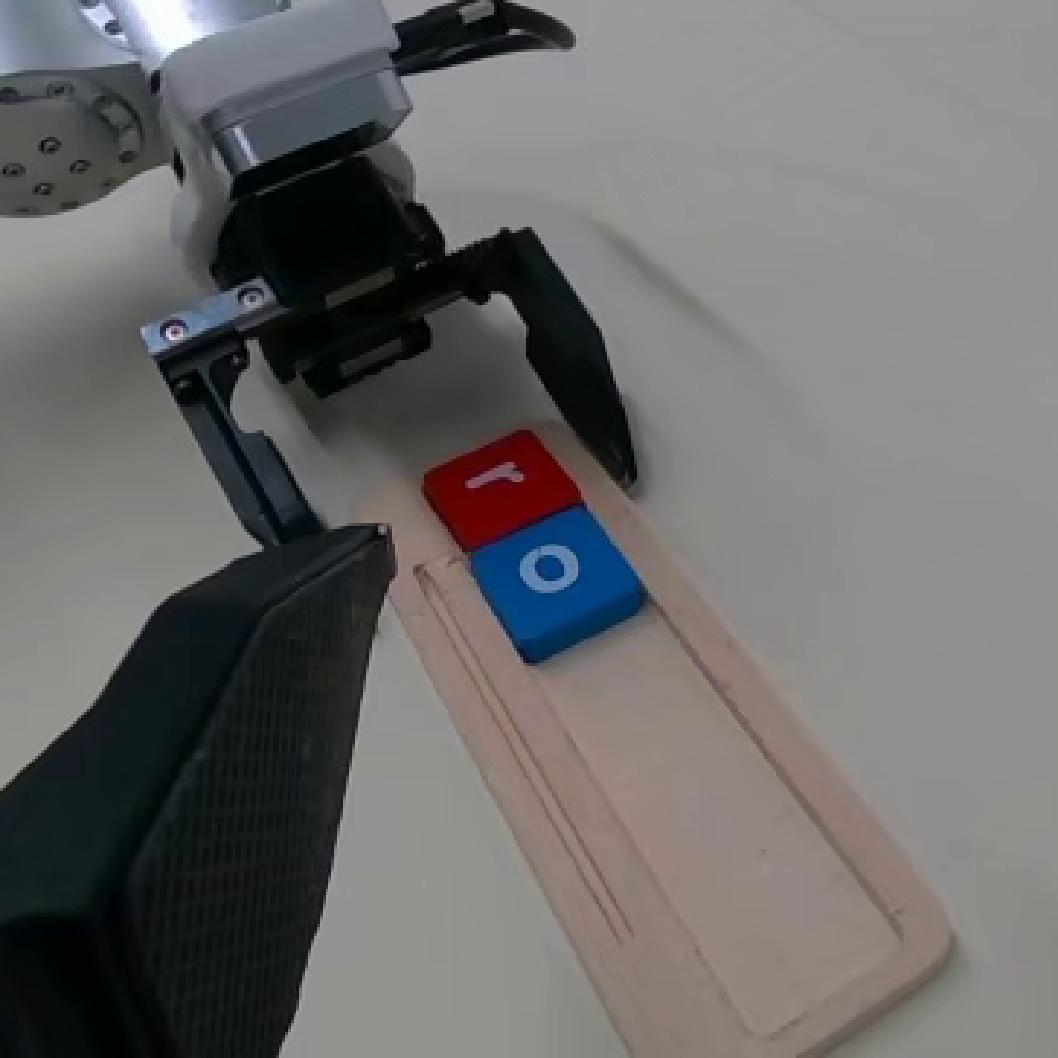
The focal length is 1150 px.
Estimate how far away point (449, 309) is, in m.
0.352
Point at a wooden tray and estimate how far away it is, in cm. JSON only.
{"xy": [742, 911], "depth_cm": 21.9}
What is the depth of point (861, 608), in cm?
26.9
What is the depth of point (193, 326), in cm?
26.3
